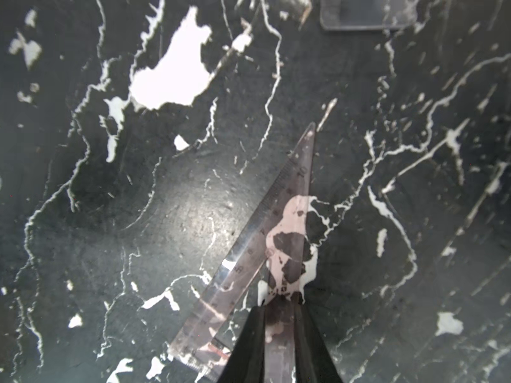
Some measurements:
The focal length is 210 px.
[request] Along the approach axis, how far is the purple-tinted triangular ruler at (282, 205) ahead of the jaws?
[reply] 1.6 cm
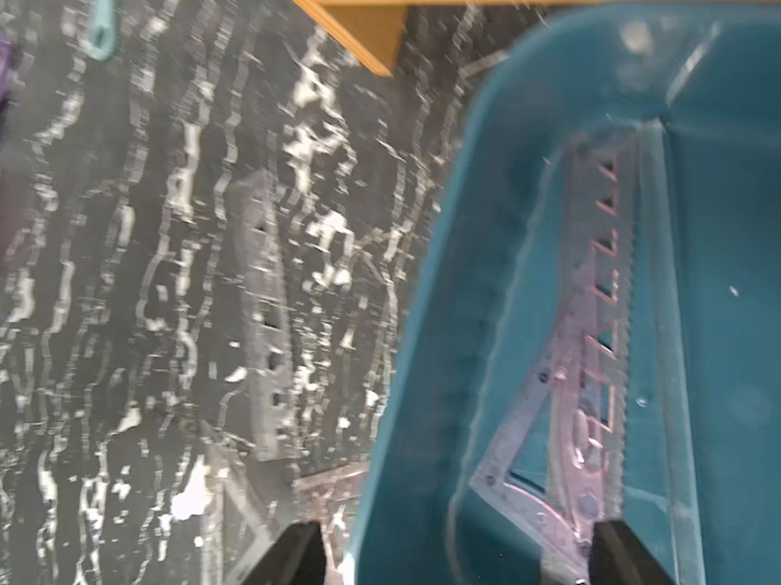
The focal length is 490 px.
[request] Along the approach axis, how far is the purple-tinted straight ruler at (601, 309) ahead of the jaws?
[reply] 12.2 cm
